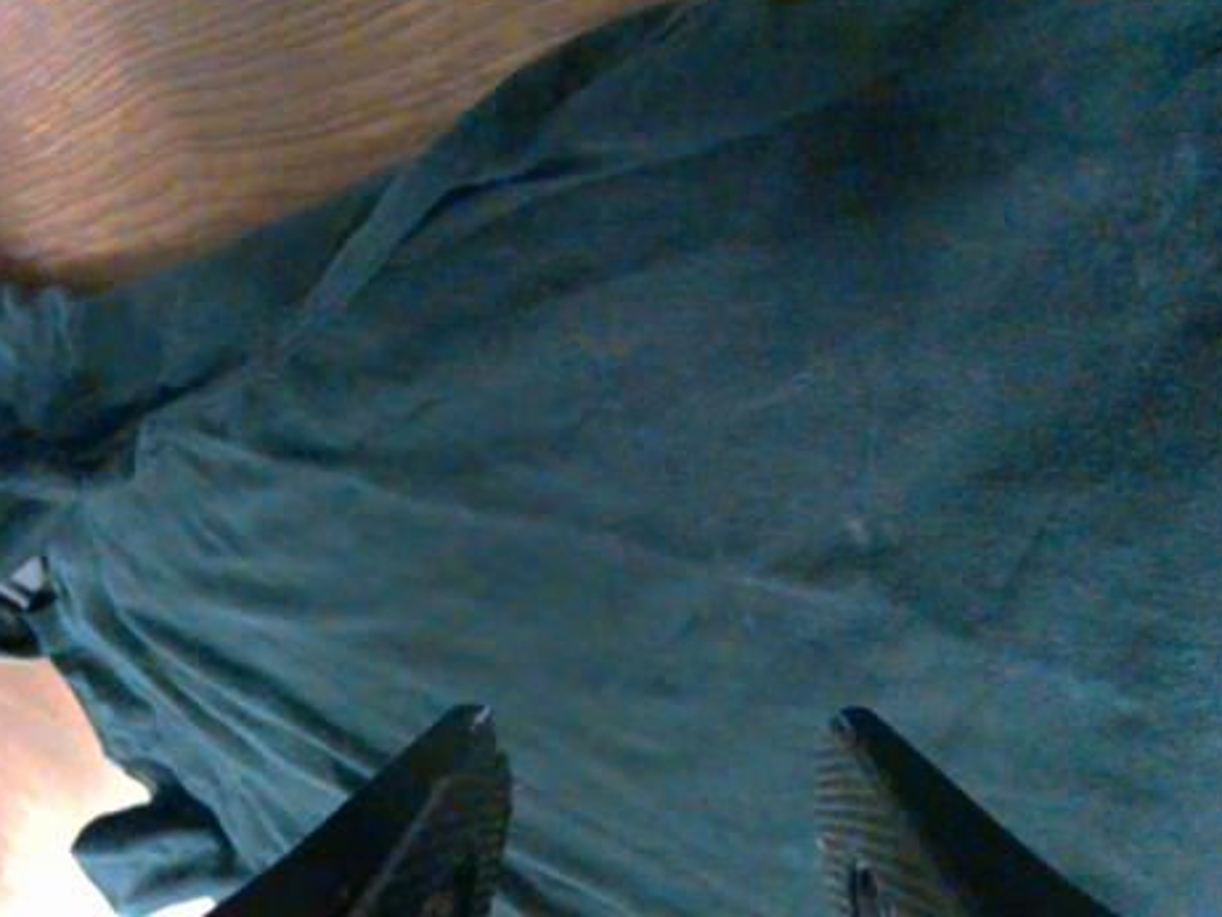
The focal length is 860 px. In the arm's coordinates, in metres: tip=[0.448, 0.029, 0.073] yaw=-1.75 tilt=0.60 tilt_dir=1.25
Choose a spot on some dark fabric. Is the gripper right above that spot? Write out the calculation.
Dark fabric: at (862, 361)
Where the gripper would land: (904, 504)
Gap right in the picture ~ -0.011 m
Gap up in the picture ~ 0.025 m
Picture right, in the arm's axes = (cos(yaw), sin(yaw)) = (cos(-1.75), sin(-1.75)) = (-0.178, -0.984)
Picture up, in the arm's axes = (-sin(yaw), cos(yaw)) = (0.984, -0.178)
Move = gap right * picture right + gap up * picture up = -0.011 * (-0.178, -0.984) + 0.025 * (0.984, -0.178) = (0.027, 0.006) m
Target = tip + move = (0.448, 0.029) + (0.027, 0.006) = (0.475, 0.035) m
Length of the move = sqrt(0.027**2 + 0.006**2) = 0.028 m
Lined up (within 0.02 m)? 0.028 >= 0.02, so no
